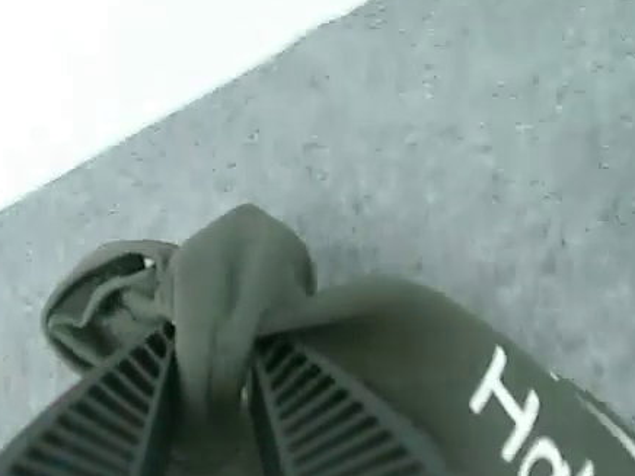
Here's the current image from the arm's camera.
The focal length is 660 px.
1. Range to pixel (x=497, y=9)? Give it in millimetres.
Close to 531mm.
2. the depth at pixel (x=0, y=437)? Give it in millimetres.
Maybe 377mm.
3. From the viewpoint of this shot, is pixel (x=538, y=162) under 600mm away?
Yes.
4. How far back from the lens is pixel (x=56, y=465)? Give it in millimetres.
It's roughly 87mm from the lens.
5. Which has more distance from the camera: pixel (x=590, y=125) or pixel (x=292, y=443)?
Probably pixel (x=590, y=125).
